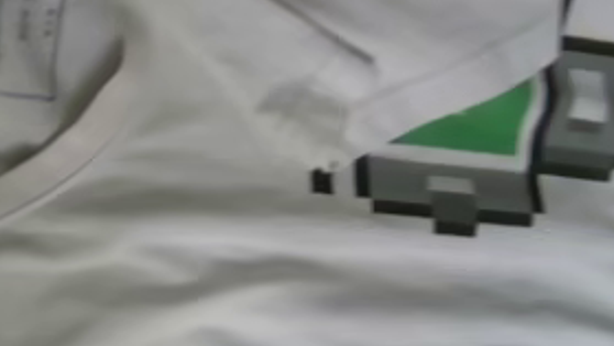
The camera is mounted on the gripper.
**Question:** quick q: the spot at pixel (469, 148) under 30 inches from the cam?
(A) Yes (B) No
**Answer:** (A)

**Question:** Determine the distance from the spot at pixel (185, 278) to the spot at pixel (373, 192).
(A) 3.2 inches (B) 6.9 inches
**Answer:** (A)

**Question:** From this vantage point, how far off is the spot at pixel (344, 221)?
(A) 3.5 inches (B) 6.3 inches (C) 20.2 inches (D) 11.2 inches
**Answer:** (D)

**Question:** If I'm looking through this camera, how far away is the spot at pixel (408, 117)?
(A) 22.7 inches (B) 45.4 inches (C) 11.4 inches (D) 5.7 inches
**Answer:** (C)

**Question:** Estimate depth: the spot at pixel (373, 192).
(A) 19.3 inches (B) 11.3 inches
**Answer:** (B)

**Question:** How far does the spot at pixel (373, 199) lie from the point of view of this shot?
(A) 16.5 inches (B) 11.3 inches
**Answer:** (B)

